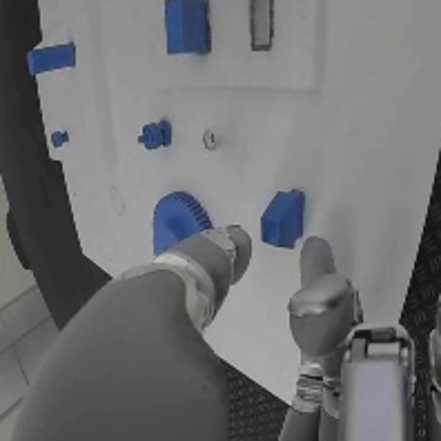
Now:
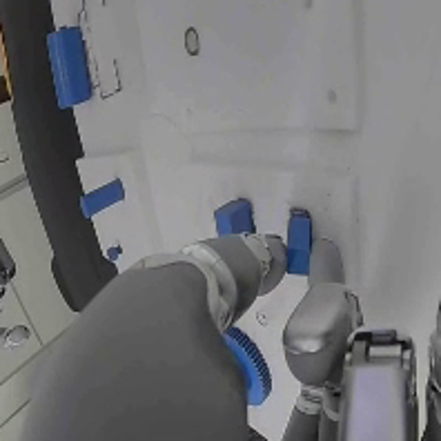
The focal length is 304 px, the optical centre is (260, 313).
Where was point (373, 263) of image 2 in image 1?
[342, 32]
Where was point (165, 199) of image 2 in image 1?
[118, 50]
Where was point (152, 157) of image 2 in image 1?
[110, 6]
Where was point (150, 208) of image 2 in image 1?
[101, 68]
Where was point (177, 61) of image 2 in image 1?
out of view
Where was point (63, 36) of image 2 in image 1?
out of view
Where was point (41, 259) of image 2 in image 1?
out of view
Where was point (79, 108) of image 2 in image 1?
out of view
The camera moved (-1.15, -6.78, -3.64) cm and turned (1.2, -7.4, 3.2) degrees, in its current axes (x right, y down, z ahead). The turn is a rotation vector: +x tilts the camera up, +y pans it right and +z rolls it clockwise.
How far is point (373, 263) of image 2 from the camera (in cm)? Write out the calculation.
In image 1: (342, 32)
Lens distortion: too large to triangulate
Depth by eye ≈ 12.8 cm
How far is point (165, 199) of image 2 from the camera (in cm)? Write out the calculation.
In image 1: (118, 50)
Lens distortion: too large to triangulate
Depth by eye ≈ 21.9 cm
